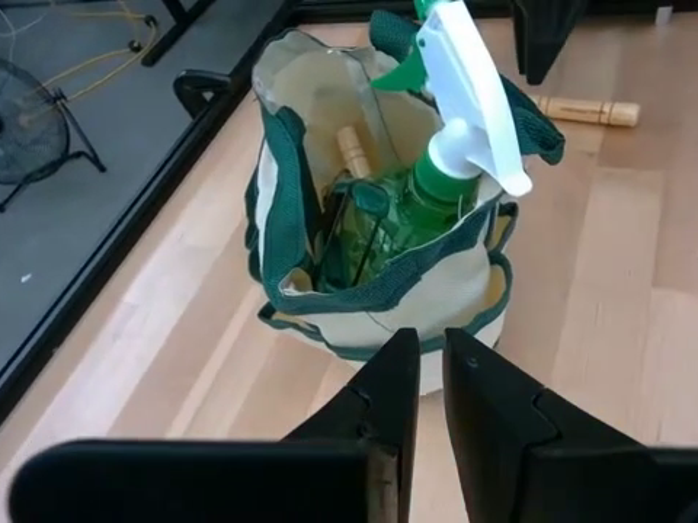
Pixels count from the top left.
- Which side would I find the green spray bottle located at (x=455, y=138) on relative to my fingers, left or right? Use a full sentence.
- To line up with the green spray bottle located at (x=455, y=138), the gripper must shift right.
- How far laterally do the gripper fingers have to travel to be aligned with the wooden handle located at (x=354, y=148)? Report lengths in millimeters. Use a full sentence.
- With respect to the gripper tips, the lateral displacement of the wooden handle located at (x=354, y=148) is 33 millimeters to the left.
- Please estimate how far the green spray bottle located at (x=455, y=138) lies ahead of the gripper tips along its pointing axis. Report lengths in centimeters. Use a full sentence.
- The green spray bottle located at (x=455, y=138) lies ahead of the gripper tips, along the gripper axis, by 10.5 centimeters.
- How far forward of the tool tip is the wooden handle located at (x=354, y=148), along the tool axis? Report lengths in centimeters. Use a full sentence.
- The wooden handle located at (x=354, y=148) lies ahead of the gripper tips, along the gripper axis, by 25.2 centimeters.
